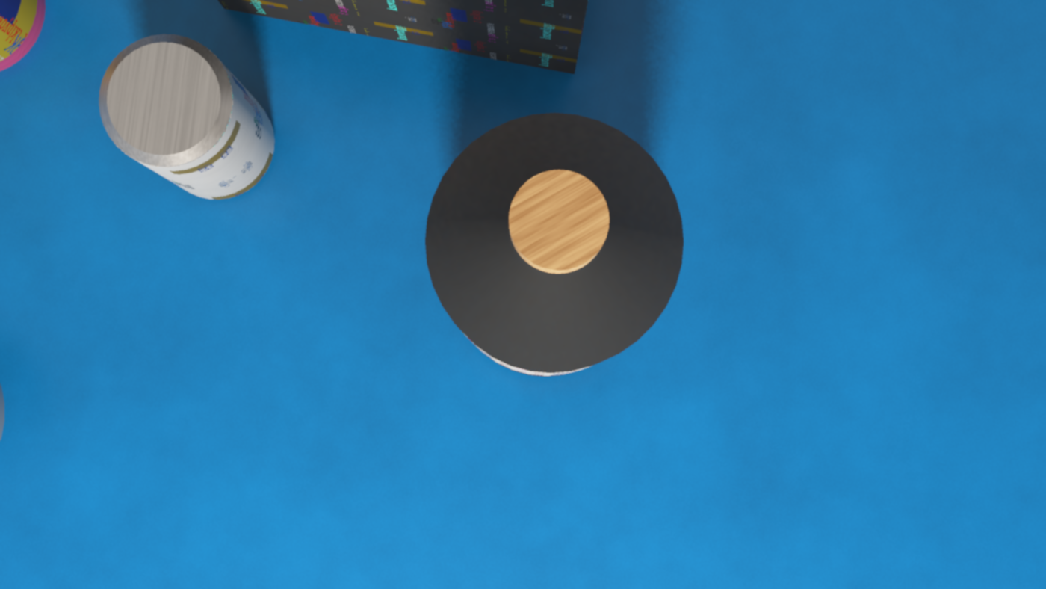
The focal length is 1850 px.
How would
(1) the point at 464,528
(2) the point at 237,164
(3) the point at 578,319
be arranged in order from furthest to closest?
(1) the point at 464,528
(2) the point at 237,164
(3) the point at 578,319

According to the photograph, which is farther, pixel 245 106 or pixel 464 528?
pixel 464 528

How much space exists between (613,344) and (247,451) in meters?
0.290

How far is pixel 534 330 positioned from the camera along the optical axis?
0.605m

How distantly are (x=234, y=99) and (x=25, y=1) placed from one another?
15.2cm

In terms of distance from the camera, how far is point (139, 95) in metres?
0.732

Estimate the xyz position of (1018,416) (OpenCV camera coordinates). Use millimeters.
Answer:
(230, 57, 859)

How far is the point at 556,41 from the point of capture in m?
0.795

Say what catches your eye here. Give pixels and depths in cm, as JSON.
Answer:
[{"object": "bottle", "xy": [554, 243], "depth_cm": 55.1}]

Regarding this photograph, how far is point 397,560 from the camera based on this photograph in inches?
33.68

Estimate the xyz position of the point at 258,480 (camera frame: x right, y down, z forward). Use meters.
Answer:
(-0.123, 0.086, 0.857)

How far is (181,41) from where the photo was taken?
2.409 ft

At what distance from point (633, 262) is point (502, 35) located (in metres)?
0.235

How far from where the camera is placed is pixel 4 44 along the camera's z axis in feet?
2.742

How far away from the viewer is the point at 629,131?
86.6cm

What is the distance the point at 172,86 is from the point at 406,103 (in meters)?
0.159

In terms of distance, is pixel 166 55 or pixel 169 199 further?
pixel 169 199

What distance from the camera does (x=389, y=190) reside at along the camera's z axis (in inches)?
34.03
